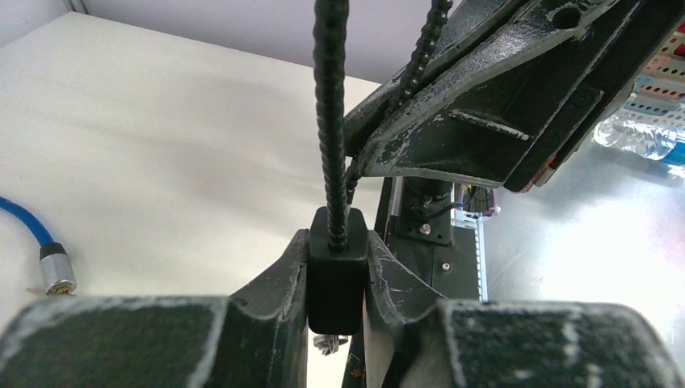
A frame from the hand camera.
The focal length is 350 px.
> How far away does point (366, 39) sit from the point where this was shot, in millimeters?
~690 millimeters
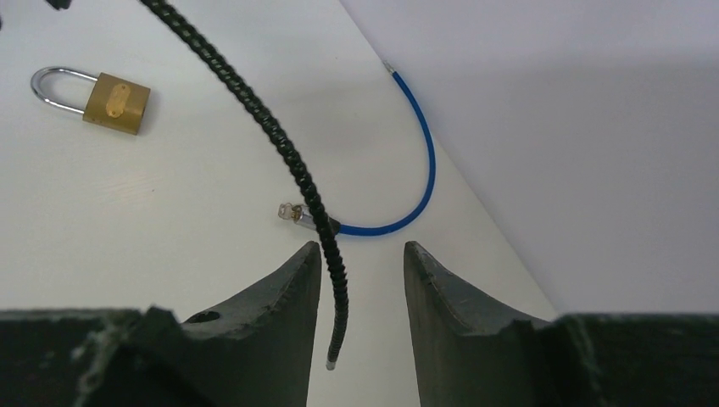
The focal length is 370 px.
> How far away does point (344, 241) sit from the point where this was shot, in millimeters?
~502 millimeters
